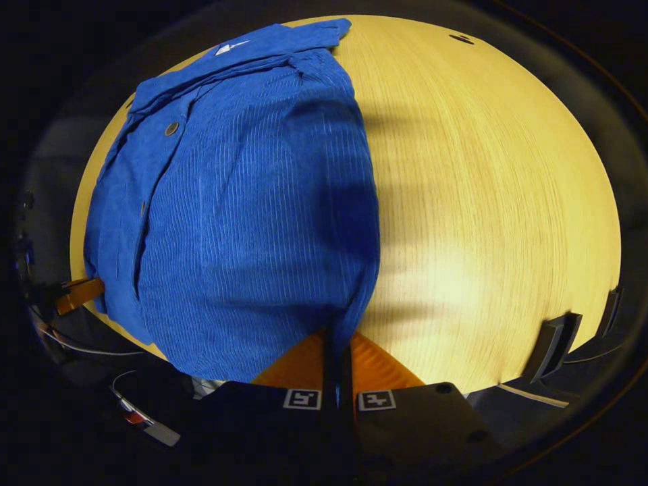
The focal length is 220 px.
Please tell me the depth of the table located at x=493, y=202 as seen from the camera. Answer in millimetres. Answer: 122
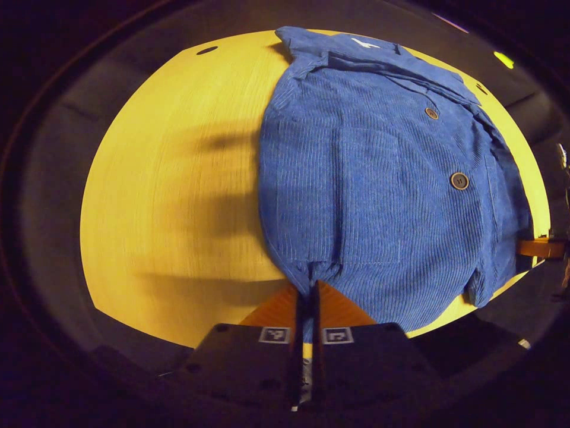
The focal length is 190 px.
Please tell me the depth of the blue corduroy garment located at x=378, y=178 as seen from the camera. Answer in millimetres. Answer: 150
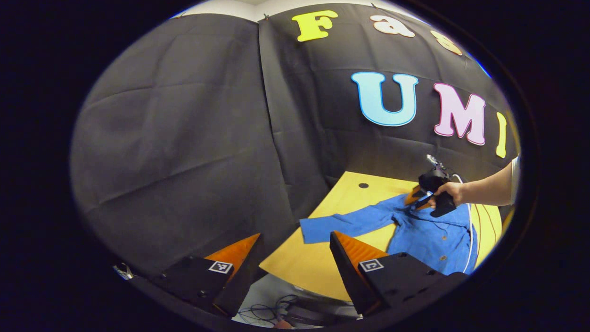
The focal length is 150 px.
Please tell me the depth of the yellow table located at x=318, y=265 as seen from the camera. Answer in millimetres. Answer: 334
